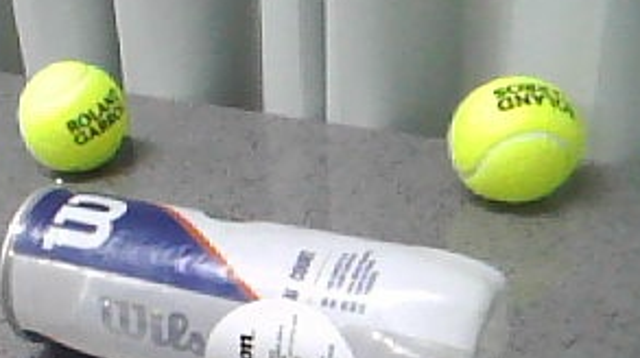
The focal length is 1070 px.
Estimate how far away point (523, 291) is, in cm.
51.4
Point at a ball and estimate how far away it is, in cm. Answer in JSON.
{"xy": [516, 136], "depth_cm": 54.7}
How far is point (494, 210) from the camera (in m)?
0.584
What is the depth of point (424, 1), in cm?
63.3
